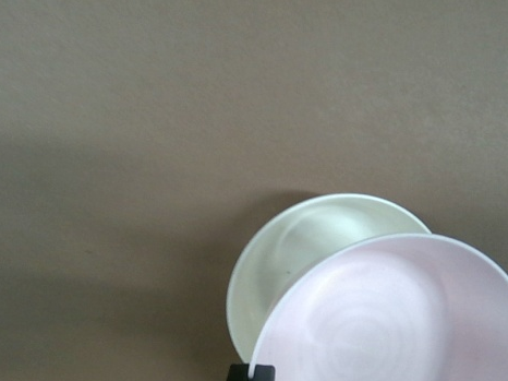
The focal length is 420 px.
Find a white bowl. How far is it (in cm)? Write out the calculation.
Pixel: (291, 254)
Edges: (226, 314), (386, 200)
Span in the image = √((386 - 226)² + (314 - 200)²) = 196 px
True span ≈ 11.4 cm
Distance = focal length × true span / span in the image = 420 × 11.4 / 196 = 24.4 cm
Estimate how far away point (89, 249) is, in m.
0.242
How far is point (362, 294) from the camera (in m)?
0.203
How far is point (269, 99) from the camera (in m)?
0.230
